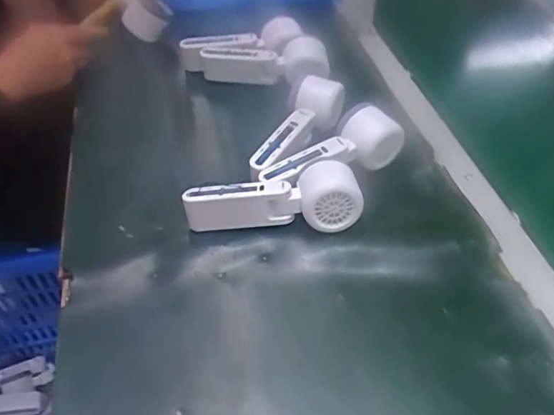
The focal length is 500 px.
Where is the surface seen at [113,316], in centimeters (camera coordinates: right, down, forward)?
(-13.6, 9.0, 42.0)

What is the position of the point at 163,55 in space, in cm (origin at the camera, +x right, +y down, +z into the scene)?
(-13.4, -18.0, 59.4)

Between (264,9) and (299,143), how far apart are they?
0.345 metres

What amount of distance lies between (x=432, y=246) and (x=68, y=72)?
441 millimetres

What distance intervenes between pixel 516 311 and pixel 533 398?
0.073 m

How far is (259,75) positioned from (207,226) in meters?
0.222

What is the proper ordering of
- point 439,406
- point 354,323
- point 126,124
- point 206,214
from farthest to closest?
point 126,124 > point 206,214 > point 354,323 > point 439,406

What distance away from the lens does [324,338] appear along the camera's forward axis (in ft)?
1.329

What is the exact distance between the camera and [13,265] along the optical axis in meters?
0.811

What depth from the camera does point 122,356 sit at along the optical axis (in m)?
0.396

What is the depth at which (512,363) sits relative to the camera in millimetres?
396

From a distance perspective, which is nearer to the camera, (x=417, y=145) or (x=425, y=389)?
(x=425, y=389)

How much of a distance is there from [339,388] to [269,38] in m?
0.437

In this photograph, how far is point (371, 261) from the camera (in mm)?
450

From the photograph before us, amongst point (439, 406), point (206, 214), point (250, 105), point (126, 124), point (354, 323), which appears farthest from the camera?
point (126, 124)

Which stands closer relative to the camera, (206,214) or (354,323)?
(354,323)

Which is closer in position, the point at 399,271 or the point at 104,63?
the point at 399,271

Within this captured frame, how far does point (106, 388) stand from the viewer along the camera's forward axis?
1.250 feet

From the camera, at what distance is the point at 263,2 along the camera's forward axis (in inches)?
30.32

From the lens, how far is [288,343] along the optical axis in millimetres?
406

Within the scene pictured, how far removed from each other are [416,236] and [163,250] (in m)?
0.234

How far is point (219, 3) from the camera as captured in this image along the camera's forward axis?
26.16 inches

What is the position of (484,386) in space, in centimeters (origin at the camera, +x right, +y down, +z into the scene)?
(15.7, 13.6, 38.3)
